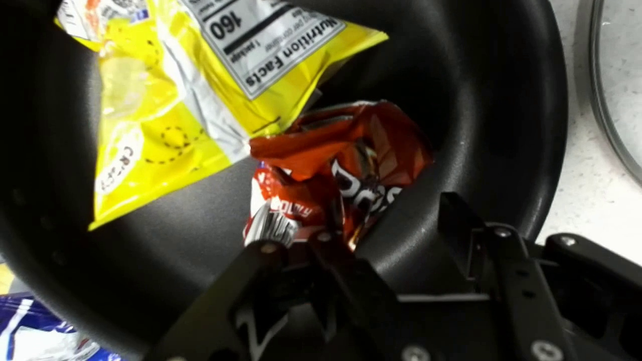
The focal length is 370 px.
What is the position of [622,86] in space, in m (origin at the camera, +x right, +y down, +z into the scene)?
(0.168, -0.051, 0.207)

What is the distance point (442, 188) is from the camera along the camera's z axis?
221 mm

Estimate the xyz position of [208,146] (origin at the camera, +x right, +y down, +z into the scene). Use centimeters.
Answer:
(-4.5, -1.1, 14.1)

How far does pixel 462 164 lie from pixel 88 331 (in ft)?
0.760

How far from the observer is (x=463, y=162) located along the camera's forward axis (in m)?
0.212

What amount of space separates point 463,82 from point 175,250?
0.208 m

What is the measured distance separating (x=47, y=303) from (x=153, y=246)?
6.2 cm

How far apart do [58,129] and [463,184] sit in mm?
232

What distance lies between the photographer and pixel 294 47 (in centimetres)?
14.2

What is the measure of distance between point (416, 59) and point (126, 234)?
0.208m

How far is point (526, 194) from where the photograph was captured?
0.176 meters

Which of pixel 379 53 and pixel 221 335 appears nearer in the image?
pixel 221 335

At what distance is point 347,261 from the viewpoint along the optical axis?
0.337 ft

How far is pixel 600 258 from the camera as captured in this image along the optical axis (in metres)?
0.109

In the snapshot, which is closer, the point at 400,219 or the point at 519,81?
the point at 519,81

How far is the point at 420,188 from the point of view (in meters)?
0.224

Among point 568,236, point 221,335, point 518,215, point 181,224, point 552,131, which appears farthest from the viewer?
point 181,224

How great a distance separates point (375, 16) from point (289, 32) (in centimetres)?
7.0

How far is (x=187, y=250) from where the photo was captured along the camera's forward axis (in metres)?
0.247

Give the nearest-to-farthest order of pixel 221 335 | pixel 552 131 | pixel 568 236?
pixel 221 335 → pixel 568 236 → pixel 552 131

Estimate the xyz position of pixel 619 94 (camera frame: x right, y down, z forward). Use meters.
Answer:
(0.168, -0.047, 0.209)

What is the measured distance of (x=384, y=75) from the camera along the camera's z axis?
0.203 m

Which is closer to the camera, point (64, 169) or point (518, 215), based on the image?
point (518, 215)
